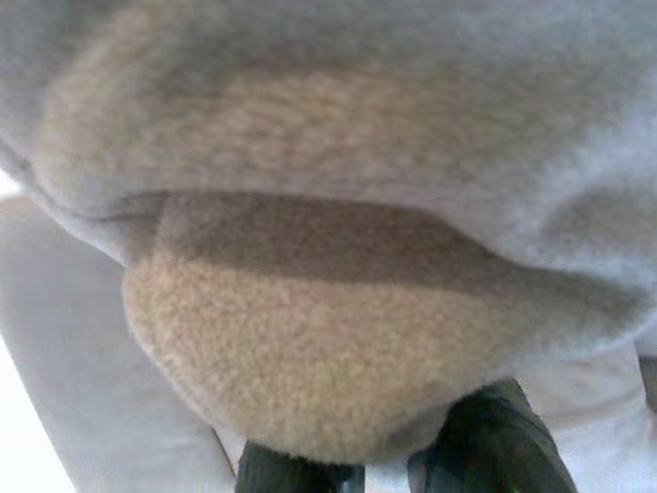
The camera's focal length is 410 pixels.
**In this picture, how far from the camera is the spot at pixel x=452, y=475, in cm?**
around 6.2 cm

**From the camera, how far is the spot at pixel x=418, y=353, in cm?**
around 5.5 cm

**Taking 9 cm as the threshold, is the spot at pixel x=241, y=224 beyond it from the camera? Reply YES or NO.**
NO

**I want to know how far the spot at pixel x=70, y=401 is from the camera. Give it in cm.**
around 62.0 cm

